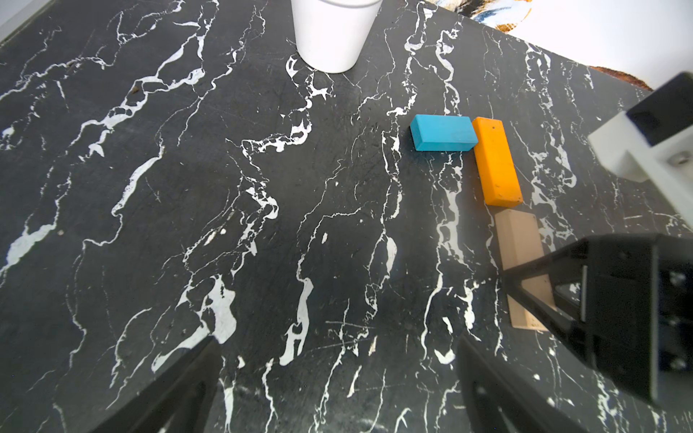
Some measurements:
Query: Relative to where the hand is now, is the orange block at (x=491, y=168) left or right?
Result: Right, that's it.
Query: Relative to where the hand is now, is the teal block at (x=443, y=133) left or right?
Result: Right, that's it.
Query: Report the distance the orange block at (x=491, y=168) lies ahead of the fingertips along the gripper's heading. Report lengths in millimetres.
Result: It's 156 mm.
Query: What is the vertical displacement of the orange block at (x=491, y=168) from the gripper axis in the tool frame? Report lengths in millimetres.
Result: Go 18 mm up.
